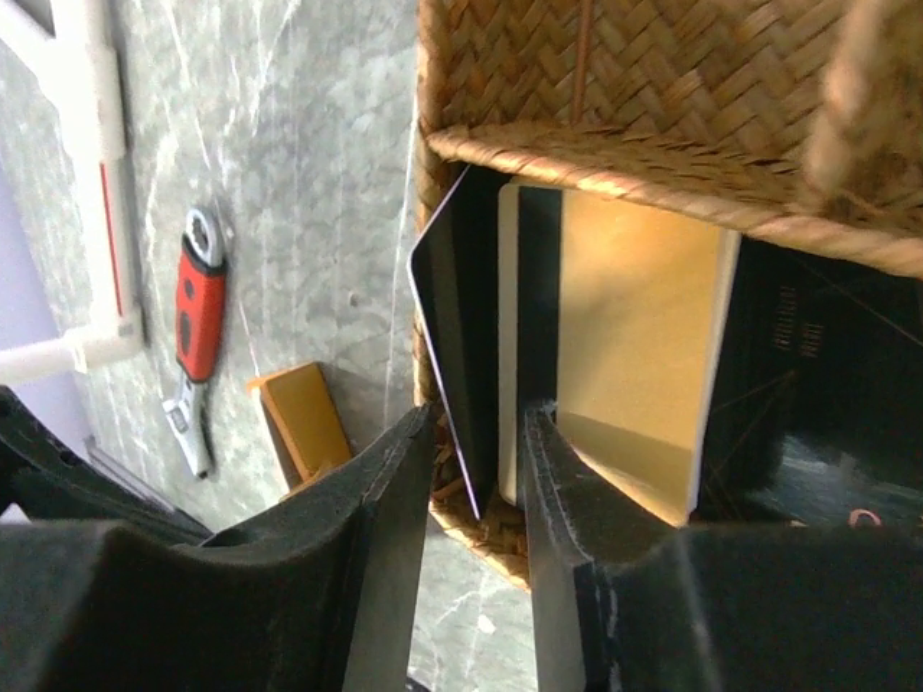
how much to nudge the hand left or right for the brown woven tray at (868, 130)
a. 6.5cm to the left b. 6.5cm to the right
b

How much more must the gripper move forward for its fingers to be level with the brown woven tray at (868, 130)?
0.8cm

